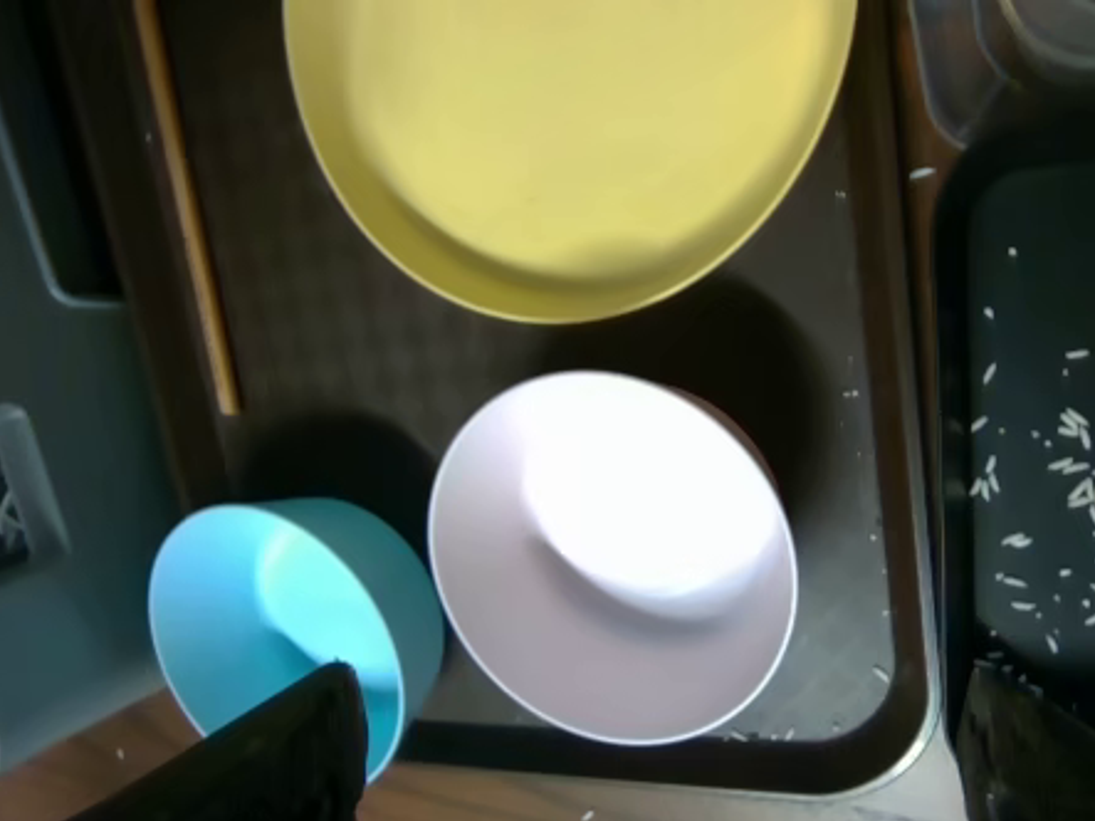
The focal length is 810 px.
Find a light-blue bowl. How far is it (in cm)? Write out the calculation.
Position in the image: (290, 582)
Edge pixels: (151, 583), (439, 665)
Size in pixels = sqrt((439 - 151)^2 + (665 - 583)^2) = 299 px
Physical size ≈ 11.8 cm
Depth = focal length * physical size / size in pixels = 810 * 11.8 / 299 = 32.0 cm
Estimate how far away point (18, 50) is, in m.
0.31
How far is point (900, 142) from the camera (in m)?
0.23
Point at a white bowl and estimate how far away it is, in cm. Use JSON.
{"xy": [614, 560], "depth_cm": 29.2}
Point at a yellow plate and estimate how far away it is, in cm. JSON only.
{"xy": [564, 139], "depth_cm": 26.1}
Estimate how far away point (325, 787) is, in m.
0.09
